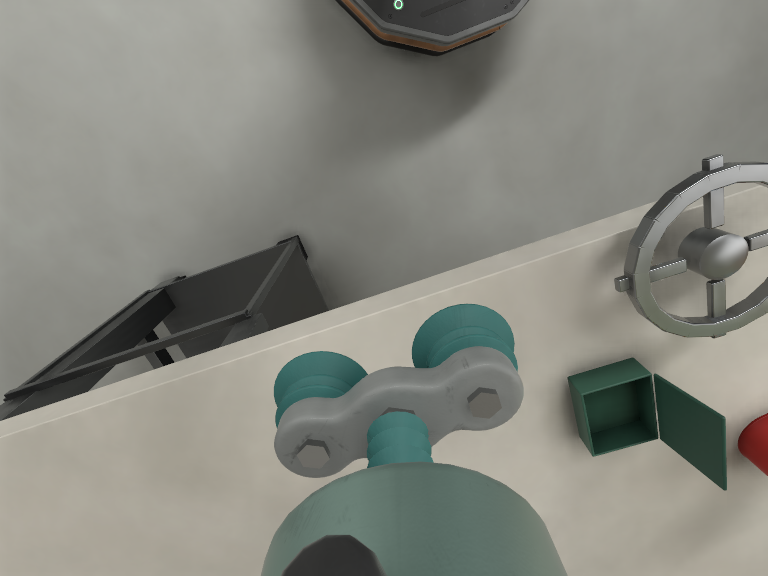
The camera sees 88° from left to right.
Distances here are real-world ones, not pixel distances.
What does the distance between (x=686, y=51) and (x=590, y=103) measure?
27.7 centimetres

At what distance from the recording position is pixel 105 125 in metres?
1.135

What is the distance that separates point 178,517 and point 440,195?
3.355 feet

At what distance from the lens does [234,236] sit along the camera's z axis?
1.269 meters

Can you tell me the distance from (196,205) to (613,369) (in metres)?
1.187

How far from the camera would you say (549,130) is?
3.864 ft

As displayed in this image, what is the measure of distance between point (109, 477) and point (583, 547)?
26.75 inches

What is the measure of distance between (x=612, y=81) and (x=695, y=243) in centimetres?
99.7

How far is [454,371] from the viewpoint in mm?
104

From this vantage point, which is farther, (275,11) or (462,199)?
(462,199)

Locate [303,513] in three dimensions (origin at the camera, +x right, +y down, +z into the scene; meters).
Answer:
(-0.013, 0.035, 0.062)

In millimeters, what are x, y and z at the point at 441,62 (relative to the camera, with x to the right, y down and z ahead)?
(158, -620, 1101)

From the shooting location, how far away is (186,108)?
3.690ft

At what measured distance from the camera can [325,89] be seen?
1118 millimetres

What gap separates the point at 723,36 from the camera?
3.607 ft

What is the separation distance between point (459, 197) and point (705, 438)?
3.117 ft

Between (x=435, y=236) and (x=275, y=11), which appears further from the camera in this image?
(x=435, y=236)

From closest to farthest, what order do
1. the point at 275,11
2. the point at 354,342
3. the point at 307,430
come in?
the point at 307,430 → the point at 354,342 → the point at 275,11

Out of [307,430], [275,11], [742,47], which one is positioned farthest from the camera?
[742,47]

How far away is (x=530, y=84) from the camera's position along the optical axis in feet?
3.706

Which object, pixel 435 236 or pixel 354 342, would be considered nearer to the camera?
pixel 354 342

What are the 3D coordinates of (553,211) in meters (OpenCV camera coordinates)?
(0.537, -0.243, 1.271)

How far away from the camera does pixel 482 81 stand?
3.683 feet
